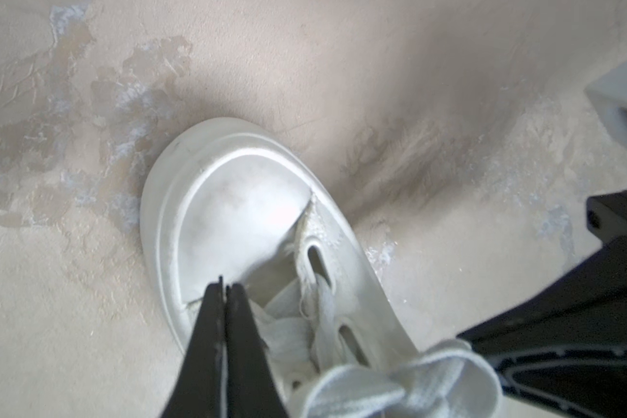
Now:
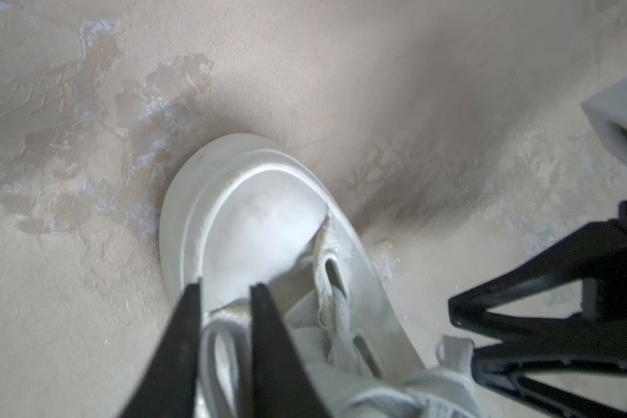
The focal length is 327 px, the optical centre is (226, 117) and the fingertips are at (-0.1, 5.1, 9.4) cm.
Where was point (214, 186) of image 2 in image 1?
[187, 174]
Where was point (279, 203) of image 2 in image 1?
[256, 189]
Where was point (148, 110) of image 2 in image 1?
[125, 97]
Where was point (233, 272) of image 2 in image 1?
[210, 262]
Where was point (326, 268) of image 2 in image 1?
[309, 255]
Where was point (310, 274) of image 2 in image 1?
[293, 262]
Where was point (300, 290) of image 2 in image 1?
[284, 278]
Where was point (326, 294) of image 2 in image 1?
[309, 283]
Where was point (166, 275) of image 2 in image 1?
[148, 265]
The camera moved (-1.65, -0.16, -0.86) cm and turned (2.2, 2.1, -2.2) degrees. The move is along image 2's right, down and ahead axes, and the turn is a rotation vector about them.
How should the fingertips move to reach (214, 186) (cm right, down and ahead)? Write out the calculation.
Match in image 1: (187, 174)
Lens distortion: small
Without the rotation = (187, 174) rotated by (-2.2, -2.1, 2.2) degrees = (172, 186)
Shift in x = 172 - 214 = -42 px
Pixels from centre = 172 - 226 = -54 px
Depth = (focal length * move right - pixels from centre * move ahead) / shift = (327 * (-1.65) - (-54) * (-0.86)) / (-42) = (-539.55 - 46.44) / (-42) = -585.99 / (-42) = 14.0 cm
Right of the camera ~ -0.5 cm
Down from the camera ~ 2.8 cm
From the fingertips = (right, down, depth) - fingertips = (-0.5, 2.8, 14.0) - (-0.1, 5.1, 9.4) = (-0.4, -2.3, 4.6) cm
Is that point where the fingertips would close? no
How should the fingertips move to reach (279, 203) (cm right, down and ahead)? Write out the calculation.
Match in image 1: (256, 189)
Lens distortion: small
Without the rotation = (256, 189) rotated by (-2.2, -2.1, 2.2) degrees = (241, 203)
Shift in x = 241 - 279 = -38 px
Pixels from centre = 241 - 226 = 15 px
Depth = (focal length * move right - pixels from centre * move ahead) / shift = (327 * (-1.65) - 15 * (-0.86)) / (-38) = (-539.55 - (-12.9)) / (-38) = -526.65 / (-38) = 13.9 cm
Right of the camera ~ 2.3 cm
Down from the camera ~ 3.4 cm
From the fingertips = (right, down, depth) - fingertips = (2.3, 3.4, 13.9) - (-0.1, 5.1, 9.4) = (2.4, -1.7, 4.5) cm
Is that point where the fingertips would close? no
